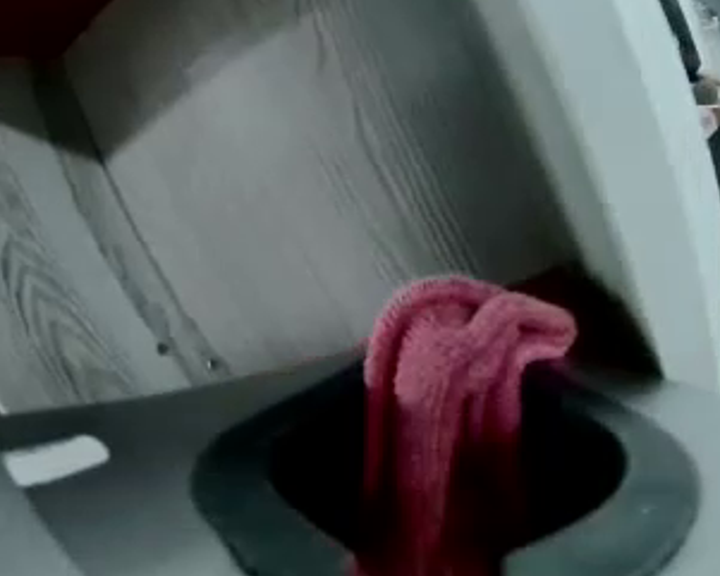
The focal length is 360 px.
**What's the z-distance of the red cloth at pixel [443, 426] from the camera? I need it in centimetres. Return JSON.**
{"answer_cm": 9.7}

**Guess how far the shelf at pixel [202, 178] is from the lens. I need it in centimetres. Return JSON.**
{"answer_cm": 20.9}

**The point at [364, 115] and the point at [326, 352]: which of them is farther from the lens? Return JSON.**
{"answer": "point at [326, 352]"}

**What's the camera depth reading for the point at [331, 70]? I need it in centimetres. Return JSON.**
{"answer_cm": 15.9}

**distance camera the point at [560, 342]
I need it in centimetres. Return JSON.**
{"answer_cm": 9.1}

